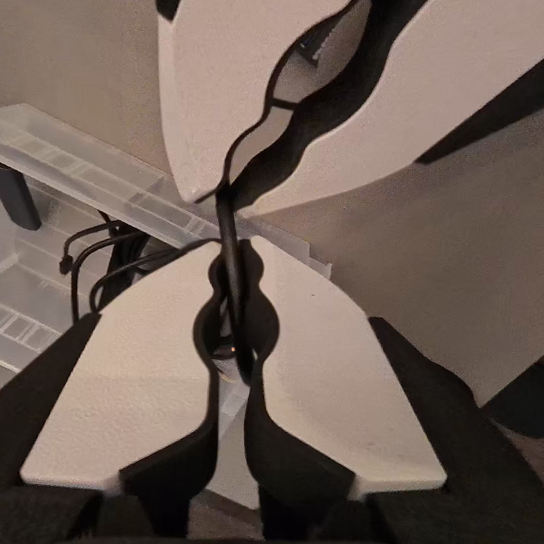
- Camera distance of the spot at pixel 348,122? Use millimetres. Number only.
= 95
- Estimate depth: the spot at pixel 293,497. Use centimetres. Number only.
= 7.4
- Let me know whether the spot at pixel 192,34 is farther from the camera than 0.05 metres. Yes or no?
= yes
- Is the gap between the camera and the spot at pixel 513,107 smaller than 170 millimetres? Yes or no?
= yes
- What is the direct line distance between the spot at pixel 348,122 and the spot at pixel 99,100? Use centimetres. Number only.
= 30.2
